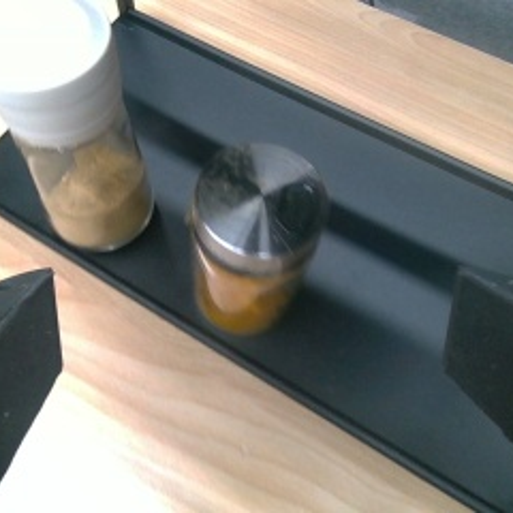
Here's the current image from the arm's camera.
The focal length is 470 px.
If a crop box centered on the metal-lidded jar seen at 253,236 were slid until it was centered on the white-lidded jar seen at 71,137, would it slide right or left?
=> left
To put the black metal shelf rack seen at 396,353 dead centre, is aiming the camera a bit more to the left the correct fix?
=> no
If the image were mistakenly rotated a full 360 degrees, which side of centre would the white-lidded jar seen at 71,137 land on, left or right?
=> left
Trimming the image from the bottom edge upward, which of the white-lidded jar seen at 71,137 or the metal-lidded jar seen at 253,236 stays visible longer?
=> the white-lidded jar
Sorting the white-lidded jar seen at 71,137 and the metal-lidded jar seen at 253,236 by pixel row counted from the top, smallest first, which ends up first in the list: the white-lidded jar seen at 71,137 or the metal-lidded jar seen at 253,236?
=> the white-lidded jar
